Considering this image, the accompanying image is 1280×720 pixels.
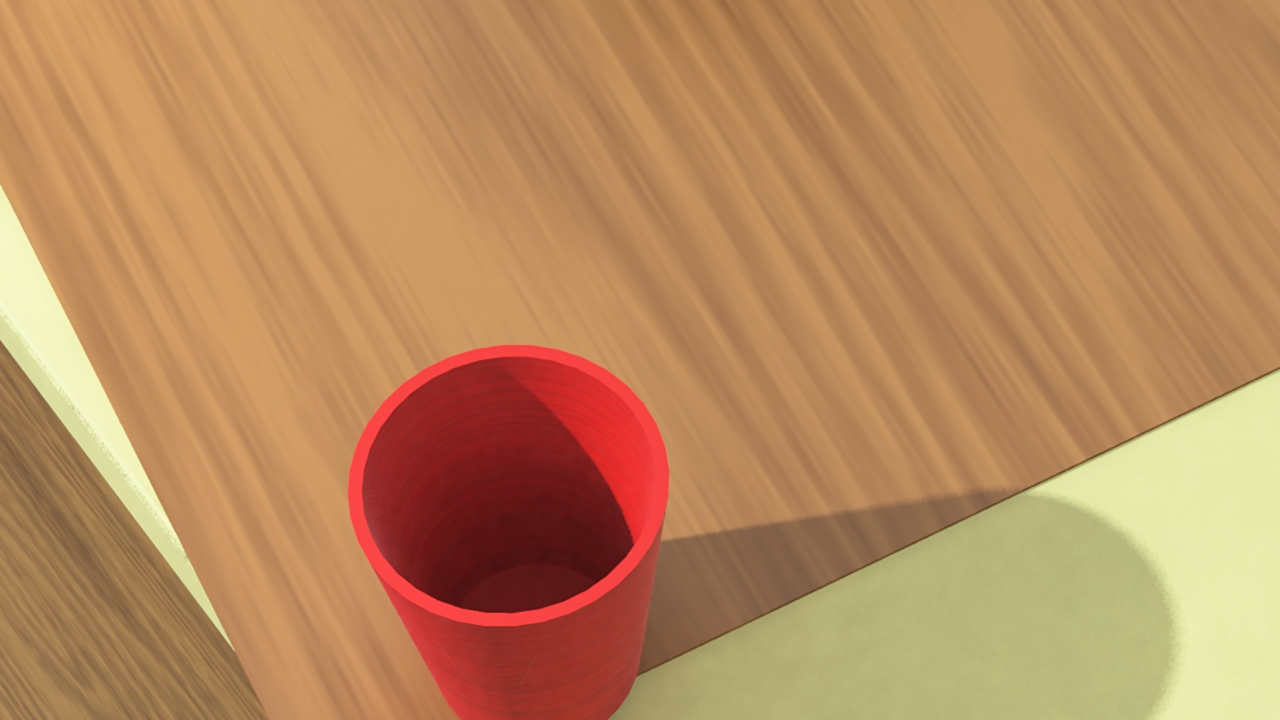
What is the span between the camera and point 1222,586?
33.30 inches

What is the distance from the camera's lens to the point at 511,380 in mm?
798

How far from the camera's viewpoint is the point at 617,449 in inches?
31.51

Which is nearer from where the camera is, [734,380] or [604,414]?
[604,414]

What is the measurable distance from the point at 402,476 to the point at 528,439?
0.032 metres

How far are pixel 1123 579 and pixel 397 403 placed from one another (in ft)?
0.592

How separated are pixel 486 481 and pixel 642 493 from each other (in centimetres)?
4.6

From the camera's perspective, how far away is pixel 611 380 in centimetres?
78.7

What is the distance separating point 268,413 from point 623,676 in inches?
4.77

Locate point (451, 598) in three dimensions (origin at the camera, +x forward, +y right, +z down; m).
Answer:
(0.843, -0.044, 0.055)

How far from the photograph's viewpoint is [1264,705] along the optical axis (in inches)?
32.66

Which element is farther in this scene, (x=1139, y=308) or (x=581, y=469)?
(x=1139, y=308)

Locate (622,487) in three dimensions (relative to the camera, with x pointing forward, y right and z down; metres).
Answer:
(0.809, -0.004, 0.028)

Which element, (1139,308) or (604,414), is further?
(1139,308)

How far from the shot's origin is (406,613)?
30.59 inches

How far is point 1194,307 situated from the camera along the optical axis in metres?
0.884

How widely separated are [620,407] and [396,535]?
5.9 centimetres

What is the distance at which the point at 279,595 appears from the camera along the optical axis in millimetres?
856

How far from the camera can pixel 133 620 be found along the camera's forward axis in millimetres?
1800

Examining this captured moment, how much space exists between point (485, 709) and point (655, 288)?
131 millimetres

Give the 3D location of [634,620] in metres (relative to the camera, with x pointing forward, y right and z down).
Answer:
(0.795, -0.001, 0.057)
